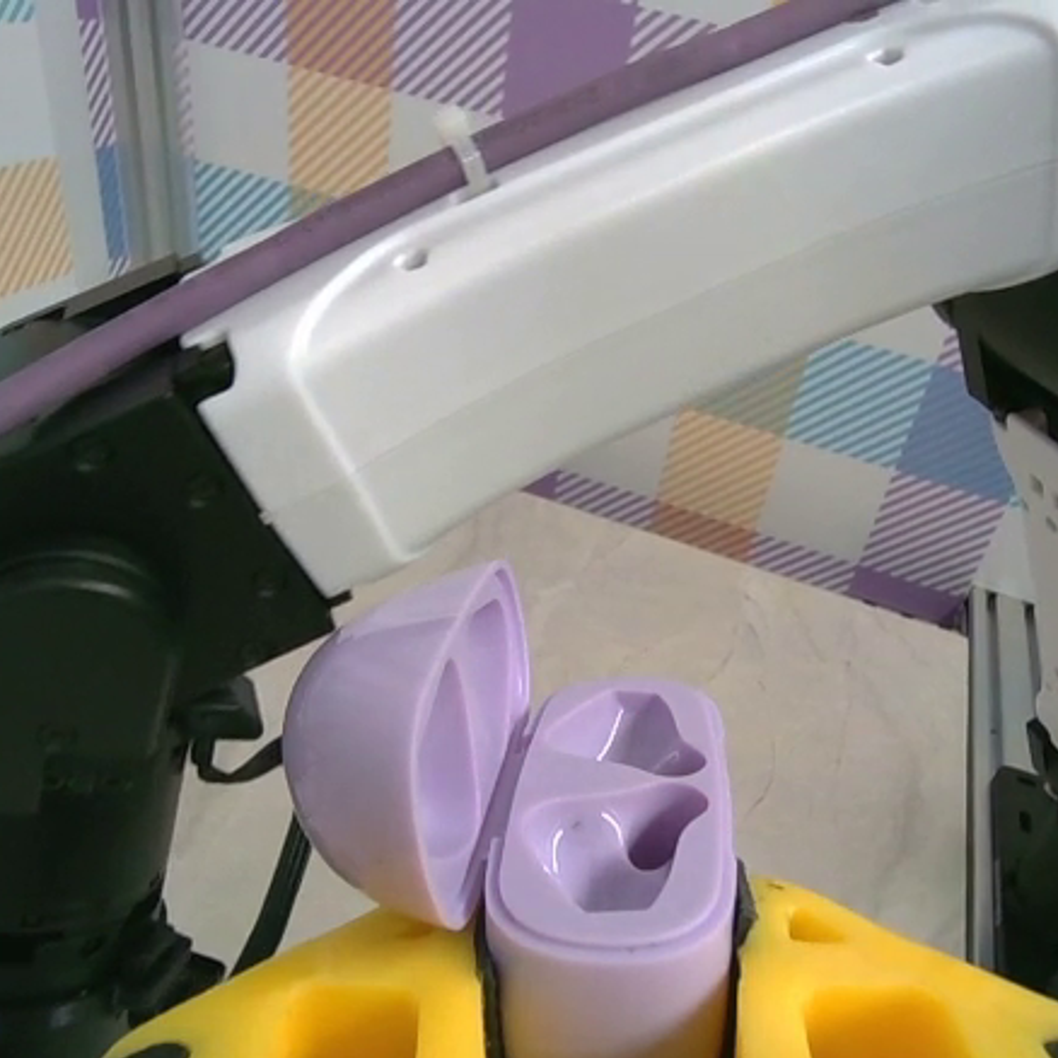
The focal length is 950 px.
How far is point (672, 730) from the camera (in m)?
0.096
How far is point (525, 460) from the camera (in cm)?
18.5
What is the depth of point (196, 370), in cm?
15.5
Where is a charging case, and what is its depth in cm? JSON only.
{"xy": [602, 931], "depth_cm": 6.8}
